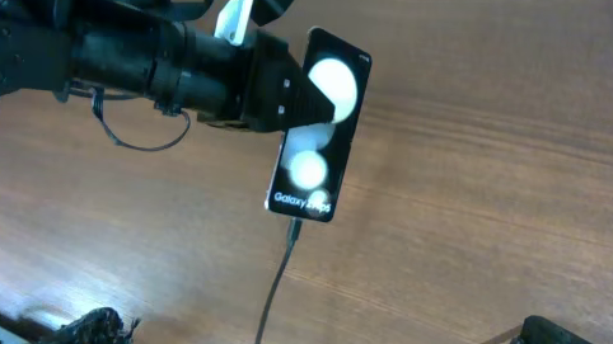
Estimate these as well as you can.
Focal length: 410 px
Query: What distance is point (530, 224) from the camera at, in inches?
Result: From the lens, point (530, 224) is about 13.6 in away.
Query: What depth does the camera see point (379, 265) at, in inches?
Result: In camera coordinates, point (379, 265) has a depth of 14.8 in.
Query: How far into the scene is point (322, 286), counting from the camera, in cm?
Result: Point (322, 286) sits 38.6 cm from the camera.
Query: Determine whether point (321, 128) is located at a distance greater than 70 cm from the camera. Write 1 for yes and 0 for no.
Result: 0
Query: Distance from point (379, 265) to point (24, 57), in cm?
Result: The Euclidean distance from point (24, 57) to point (379, 265) measures 30.1 cm.
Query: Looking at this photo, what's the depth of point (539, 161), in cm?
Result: Point (539, 161) sits 36.0 cm from the camera.
